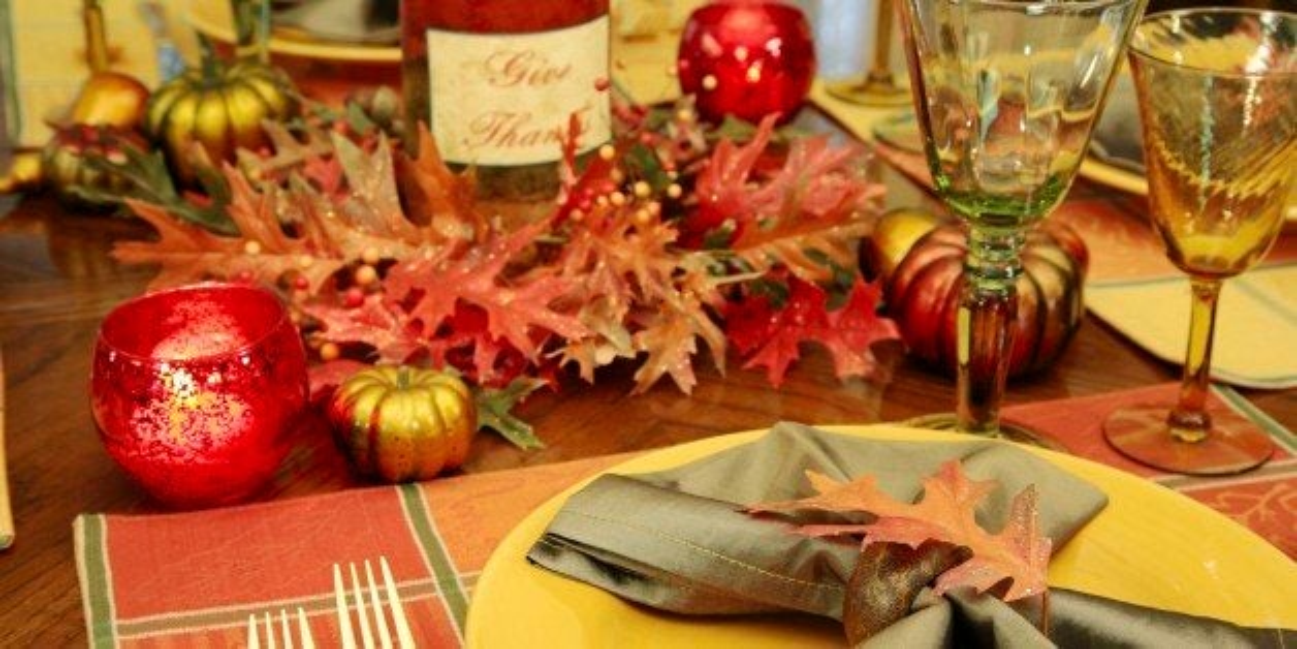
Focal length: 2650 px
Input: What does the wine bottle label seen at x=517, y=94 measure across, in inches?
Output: Maybe 3 in.
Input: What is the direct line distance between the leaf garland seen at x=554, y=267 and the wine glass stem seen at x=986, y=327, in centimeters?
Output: Just about 21 cm.
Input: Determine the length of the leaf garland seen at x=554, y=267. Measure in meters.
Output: around 0.33 m
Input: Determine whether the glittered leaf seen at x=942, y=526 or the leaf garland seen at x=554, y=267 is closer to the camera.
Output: Should be the glittered leaf.
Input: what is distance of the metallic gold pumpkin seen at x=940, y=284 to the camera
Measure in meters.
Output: About 1.17 m from the camera.
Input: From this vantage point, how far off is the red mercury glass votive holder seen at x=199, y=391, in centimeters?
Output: About 104 cm from the camera.
